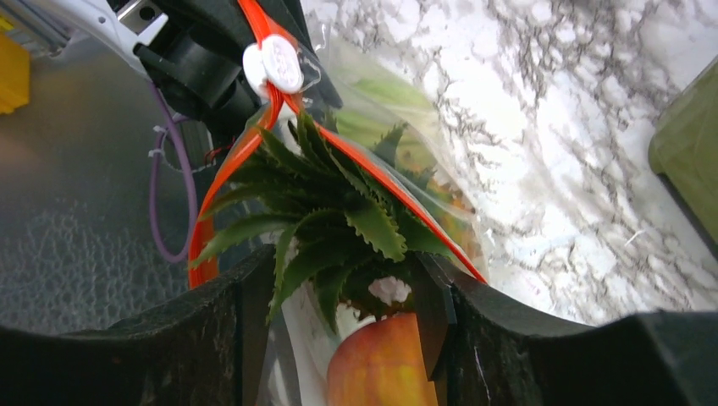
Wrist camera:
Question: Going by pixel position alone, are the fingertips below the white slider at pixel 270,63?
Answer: yes

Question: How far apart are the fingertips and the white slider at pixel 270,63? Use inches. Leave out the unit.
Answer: 3.1

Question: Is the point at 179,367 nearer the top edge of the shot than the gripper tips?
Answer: no

